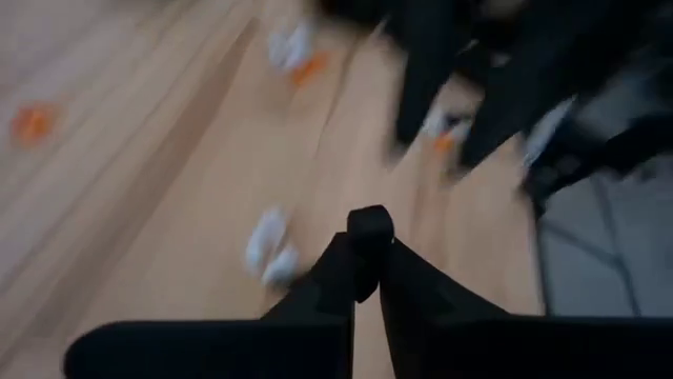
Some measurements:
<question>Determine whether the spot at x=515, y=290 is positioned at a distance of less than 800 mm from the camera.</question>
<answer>yes</answer>
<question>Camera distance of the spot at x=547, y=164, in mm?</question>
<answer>700</answer>
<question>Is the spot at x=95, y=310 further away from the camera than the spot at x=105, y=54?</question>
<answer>no</answer>
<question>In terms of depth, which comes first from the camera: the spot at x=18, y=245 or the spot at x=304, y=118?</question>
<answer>spot at x=18, y=245</answer>
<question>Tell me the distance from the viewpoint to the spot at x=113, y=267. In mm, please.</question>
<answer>251</answer>
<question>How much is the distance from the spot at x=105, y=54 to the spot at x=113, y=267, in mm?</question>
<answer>216</answer>
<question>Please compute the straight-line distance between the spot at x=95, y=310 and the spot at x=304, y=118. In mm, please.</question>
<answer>272</answer>
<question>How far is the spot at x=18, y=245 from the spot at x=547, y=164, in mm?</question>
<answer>808</answer>
